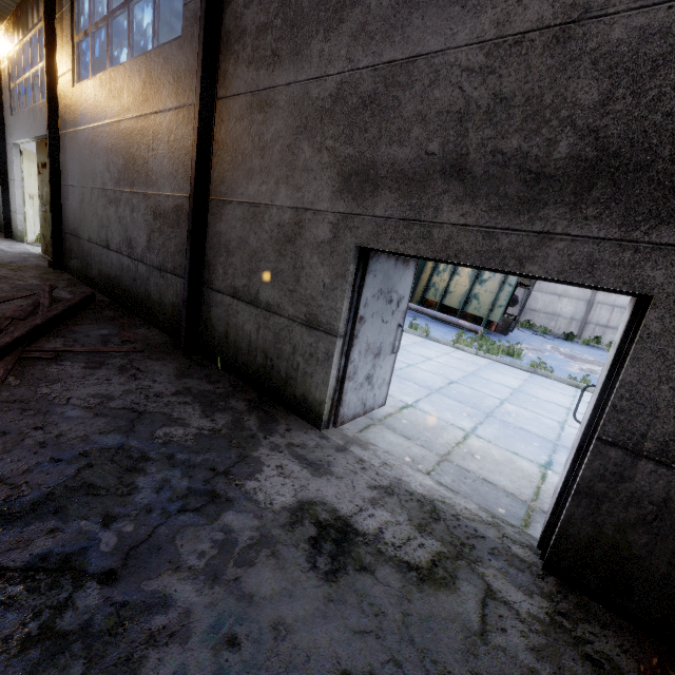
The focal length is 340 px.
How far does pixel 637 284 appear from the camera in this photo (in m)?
2.17

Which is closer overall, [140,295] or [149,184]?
[149,184]

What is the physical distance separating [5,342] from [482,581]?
19.6 feet

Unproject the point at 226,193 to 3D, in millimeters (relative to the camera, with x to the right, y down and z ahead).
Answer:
(-1594, -2063, 4836)

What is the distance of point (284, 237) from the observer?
4168 mm

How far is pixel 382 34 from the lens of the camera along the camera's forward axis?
312 cm

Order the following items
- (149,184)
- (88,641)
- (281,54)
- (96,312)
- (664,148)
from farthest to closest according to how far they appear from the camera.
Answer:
(96,312)
(149,184)
(281,54)
(664,148)
(88,641)

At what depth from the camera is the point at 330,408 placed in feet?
13.4

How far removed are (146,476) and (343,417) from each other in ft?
7.20

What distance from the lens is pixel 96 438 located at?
324cm

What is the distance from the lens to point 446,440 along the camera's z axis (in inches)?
181

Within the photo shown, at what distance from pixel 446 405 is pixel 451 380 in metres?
1.49

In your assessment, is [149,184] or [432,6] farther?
[149,184]

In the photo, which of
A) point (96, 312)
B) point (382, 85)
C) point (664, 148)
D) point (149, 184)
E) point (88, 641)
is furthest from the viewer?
point (96, 312)

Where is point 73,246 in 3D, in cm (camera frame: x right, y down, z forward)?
(-750, -259, 958)

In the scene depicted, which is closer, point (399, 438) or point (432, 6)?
point (432, 6)

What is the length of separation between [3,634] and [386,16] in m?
5.09

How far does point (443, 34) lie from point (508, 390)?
628 centimetres

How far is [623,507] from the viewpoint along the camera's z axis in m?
2.31

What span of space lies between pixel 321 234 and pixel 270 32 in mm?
2546

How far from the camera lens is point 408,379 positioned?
672 centimetres

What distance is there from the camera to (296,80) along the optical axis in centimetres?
381

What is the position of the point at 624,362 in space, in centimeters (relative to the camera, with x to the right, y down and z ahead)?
(197, 17, 232)
